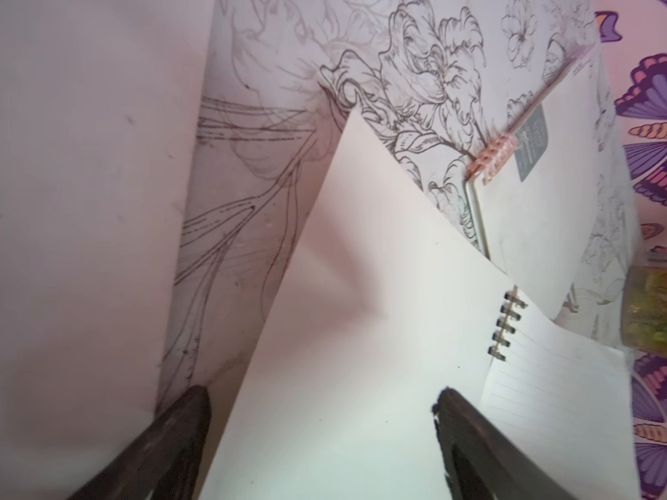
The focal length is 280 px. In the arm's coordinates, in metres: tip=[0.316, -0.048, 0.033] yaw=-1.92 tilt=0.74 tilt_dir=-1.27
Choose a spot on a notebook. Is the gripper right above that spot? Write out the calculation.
Notebook: at (380, 330)
Going straight down, the gripper lands at: (292, 376)
Gap right in the picture ~ 0.049 m
Gap up in the picture ~ 0.008 m
Picture right, in the arm's axes = (cos(yaw), sin(yaw)) = (cos(-1.92), sin(-1.92)) = (-0.342, -0.940)
Picture up, in the arm's axes = (-sin(yaw), cos(yaw)) = (0.940, -0.342)
Move = gap right * picture right + gap up * picture up = 0.049 * (-0.342, -0.940) + 0.008 * (0.940, -0.342) = (-0.009, -0.049) m
New position = tip + move = (0.316, -0.048) + (-0.009, -0.049) = (0.307, -0.097) m
Length of the move = sqrt((-0.009)**2 + (-0.049)**2) = 0.050 m
Lined up (within 0.02 m)? 0.050 >= 0.02, so no
